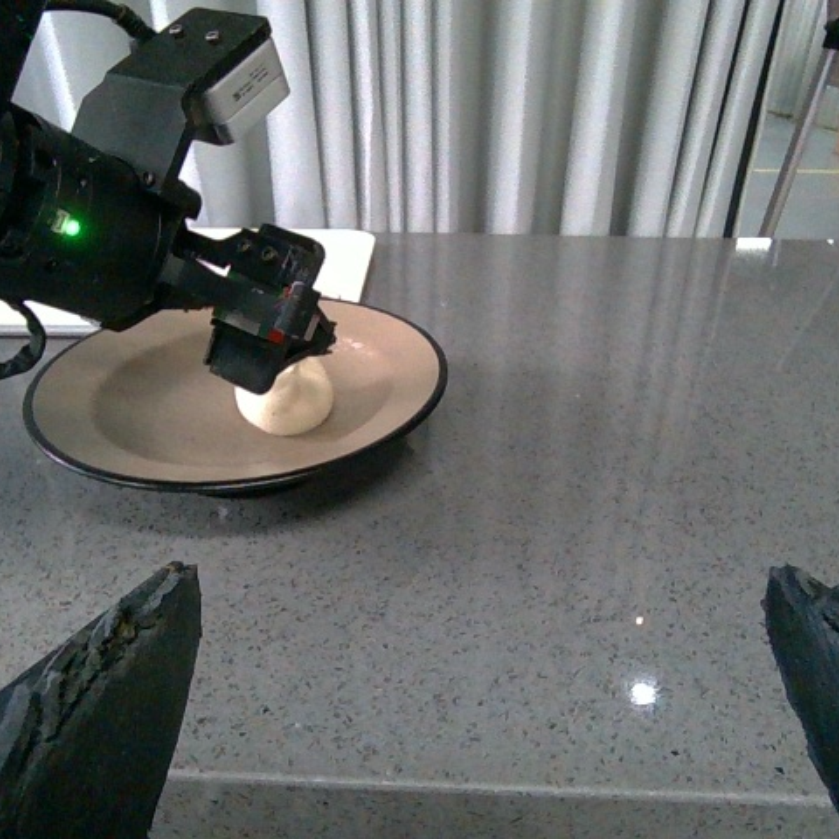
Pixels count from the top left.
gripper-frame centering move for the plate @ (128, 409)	6.4 in to the left, then 4.4 in down
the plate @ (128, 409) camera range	14.9 in
